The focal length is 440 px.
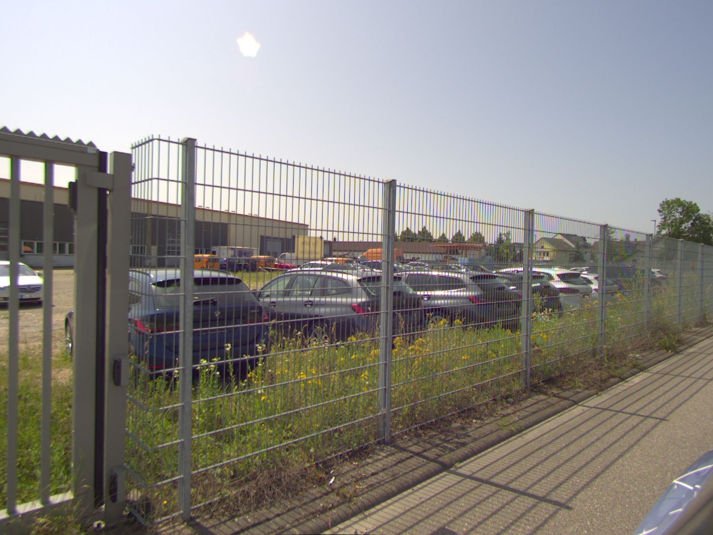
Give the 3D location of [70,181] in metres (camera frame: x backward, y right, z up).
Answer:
(-2.24, -1.50, 0.44)

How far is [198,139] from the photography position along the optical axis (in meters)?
2.39

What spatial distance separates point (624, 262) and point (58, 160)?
7977 millimetres

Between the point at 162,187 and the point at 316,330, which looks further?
the point at 316,330

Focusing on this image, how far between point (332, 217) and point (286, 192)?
39cm

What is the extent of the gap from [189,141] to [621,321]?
8.04 m

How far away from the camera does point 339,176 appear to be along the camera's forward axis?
3179 millimetres

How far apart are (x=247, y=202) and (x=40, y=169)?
1078 millimetres

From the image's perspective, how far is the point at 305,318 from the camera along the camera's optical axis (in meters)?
7.16

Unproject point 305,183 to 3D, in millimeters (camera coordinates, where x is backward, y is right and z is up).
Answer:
(-2952, -348, 540)

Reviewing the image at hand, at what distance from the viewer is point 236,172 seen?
2570 mm

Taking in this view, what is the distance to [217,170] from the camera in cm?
253

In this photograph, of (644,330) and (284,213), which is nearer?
(284,213)

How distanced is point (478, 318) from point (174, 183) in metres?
6.90

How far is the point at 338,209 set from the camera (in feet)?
10.3

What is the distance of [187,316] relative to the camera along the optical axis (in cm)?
465

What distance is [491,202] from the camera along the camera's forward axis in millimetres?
4734

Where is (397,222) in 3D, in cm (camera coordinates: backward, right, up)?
(-366, 34, 36)

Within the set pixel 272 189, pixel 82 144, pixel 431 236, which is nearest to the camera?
pixel 82 144

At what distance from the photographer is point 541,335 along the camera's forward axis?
696 cm

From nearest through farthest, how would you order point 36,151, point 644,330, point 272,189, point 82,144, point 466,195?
1. point 36,151
2. point 82,144
3. point 272,189
4. point 466,195
5. point 644,330

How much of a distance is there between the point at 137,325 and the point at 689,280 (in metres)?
11.9

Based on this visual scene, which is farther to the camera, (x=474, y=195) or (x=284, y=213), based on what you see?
(x=474, y=195)
